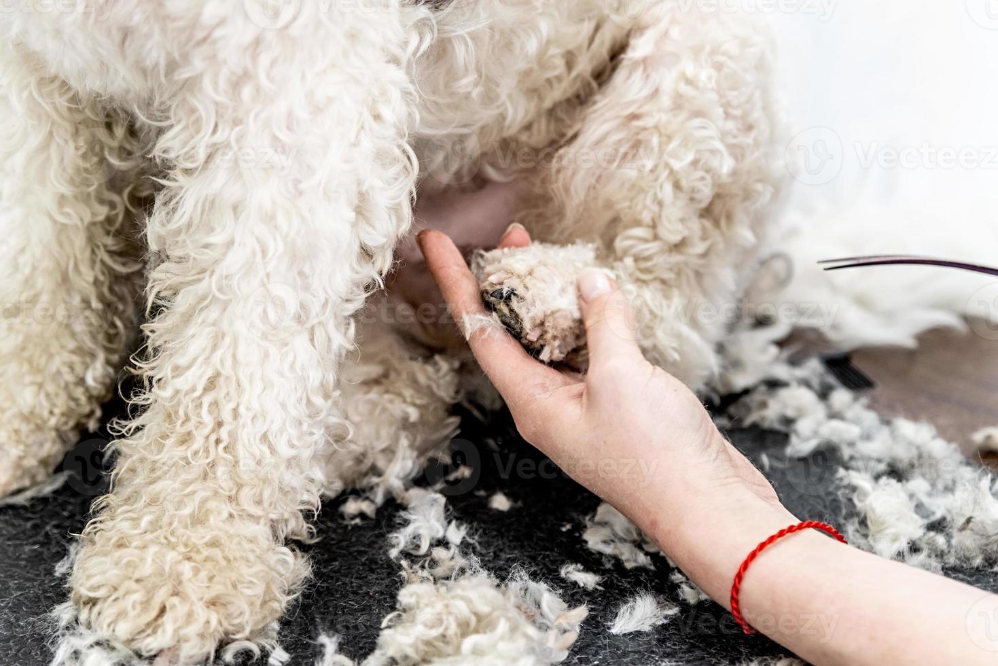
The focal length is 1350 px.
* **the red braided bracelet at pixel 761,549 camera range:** 0.554 metres
